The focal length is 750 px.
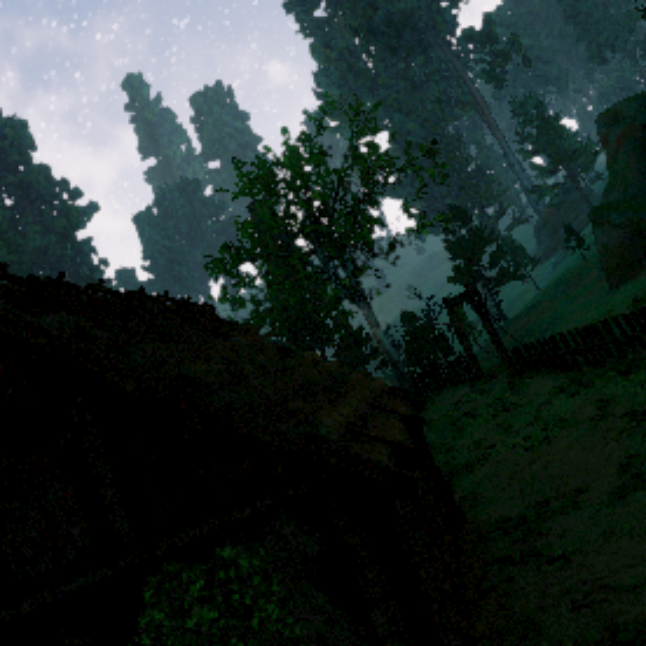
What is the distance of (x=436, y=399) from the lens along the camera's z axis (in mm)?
36826

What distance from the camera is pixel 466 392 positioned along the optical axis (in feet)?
110

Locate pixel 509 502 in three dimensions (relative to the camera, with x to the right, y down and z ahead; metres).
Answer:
(4.67, 4.31, 21.26)

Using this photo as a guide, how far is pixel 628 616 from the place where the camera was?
12102 mm

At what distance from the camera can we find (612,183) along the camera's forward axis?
61362 mm

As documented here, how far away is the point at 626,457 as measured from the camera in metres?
19.1

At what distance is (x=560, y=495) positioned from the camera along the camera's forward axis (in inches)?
779

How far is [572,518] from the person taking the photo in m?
17.6

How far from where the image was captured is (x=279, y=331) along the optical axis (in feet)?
212

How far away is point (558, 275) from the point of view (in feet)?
244
